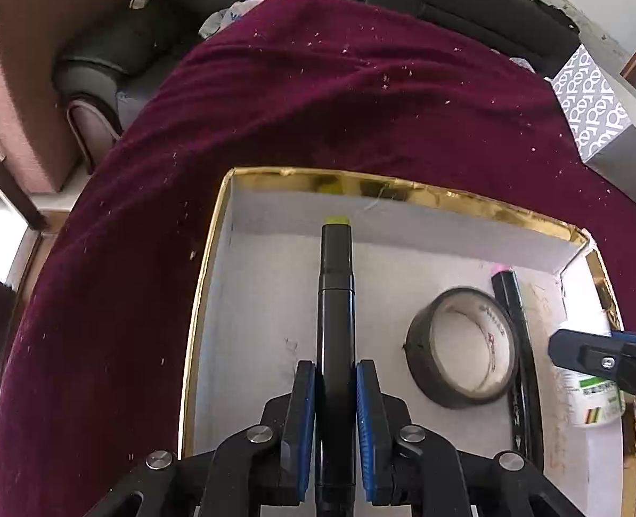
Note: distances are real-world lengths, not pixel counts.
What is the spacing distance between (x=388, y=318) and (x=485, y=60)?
0.441m

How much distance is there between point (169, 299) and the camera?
0.132 metres

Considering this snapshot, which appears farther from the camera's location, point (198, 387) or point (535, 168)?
point (535, 168)

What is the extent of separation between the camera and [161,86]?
0.208 metres

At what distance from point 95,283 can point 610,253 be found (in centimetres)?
39.7

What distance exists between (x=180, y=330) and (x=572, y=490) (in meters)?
0.237

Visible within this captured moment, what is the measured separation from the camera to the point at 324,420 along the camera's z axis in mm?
100

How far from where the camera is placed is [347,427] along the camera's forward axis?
9.8 cm

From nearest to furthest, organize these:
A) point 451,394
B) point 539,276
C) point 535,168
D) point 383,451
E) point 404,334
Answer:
point 383,451 < point 451,394 < point 404,334 < point 539,276 < point 535,168

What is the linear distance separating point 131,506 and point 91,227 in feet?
0.435

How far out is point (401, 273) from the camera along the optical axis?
16.1 centimetres

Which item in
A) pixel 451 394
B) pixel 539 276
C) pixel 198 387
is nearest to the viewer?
pixel 198 387

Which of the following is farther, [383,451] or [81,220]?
[81,220]

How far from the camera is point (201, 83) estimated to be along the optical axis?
207mm

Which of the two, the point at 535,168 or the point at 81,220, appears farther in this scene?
the point at 535,168

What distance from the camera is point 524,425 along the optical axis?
0.122m

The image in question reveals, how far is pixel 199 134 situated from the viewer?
0.581 feet

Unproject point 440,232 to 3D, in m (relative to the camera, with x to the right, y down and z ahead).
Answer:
(0.063, -0.014, 0.161)

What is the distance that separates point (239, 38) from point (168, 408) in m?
0.300

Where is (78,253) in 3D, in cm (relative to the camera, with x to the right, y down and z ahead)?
(-11.5, -0.5, 12.7)

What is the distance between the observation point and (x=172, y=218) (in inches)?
5.75

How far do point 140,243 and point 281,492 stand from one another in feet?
0.403

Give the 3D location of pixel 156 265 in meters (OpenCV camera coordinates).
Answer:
(-0.073, 0.002, 0.136)
